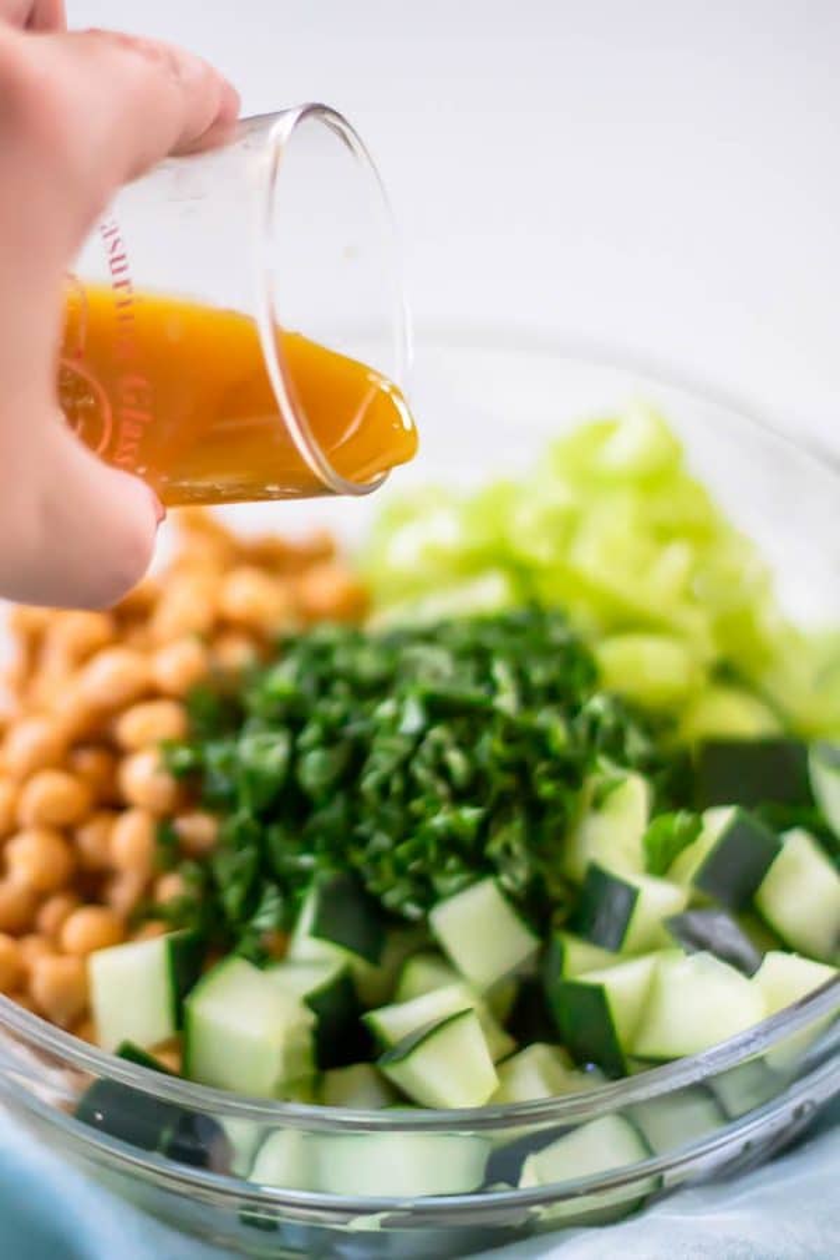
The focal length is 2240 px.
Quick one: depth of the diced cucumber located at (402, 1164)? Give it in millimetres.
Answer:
Looks like 333mm.
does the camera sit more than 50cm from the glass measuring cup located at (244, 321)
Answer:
no
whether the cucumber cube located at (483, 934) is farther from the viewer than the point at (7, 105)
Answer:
yes
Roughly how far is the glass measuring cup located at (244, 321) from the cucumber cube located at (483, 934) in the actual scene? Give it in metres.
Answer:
It comes to 0.118m.
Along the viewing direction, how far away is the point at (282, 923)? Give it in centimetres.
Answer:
It's roughly 40.0cm from the lens.
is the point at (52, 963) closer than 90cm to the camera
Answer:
yes
